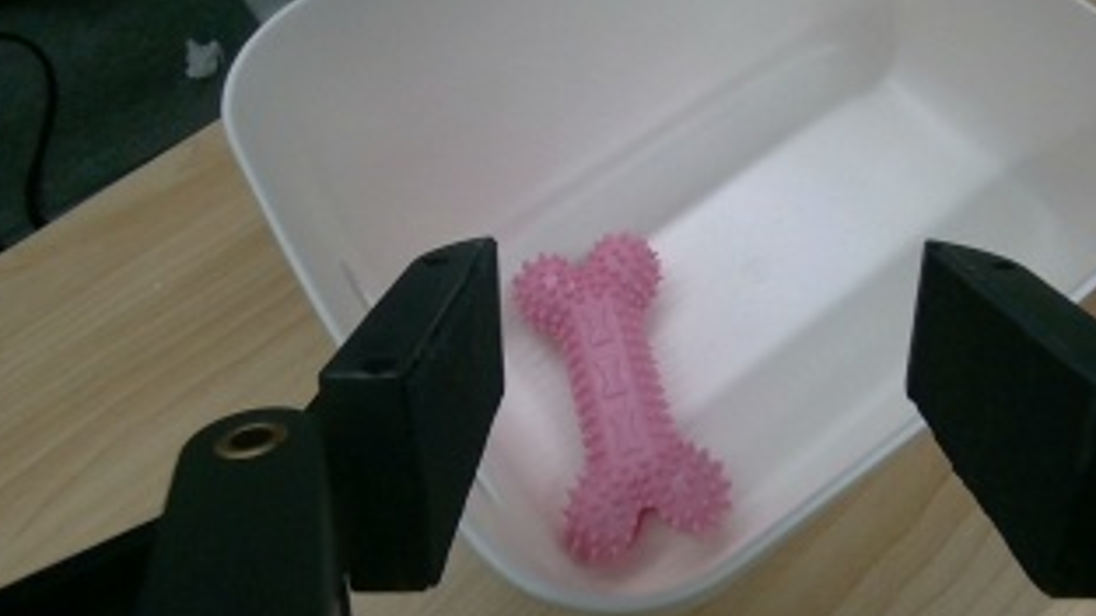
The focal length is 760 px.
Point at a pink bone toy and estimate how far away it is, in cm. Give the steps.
Pixel: (621, 393)
Edges: (566, 257), (649, 525)
Size in the image = √((649 − 566)² + (525 − 257)²) = 281 px
Real size ≈ 10.2 cm
Depth = focal length × real size ÷ size in the image = 760 × 10.2 ÷ 281 = 27.6 cm
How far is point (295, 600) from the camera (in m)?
0.05
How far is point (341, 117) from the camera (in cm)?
22.9
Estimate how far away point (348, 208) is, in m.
0.24
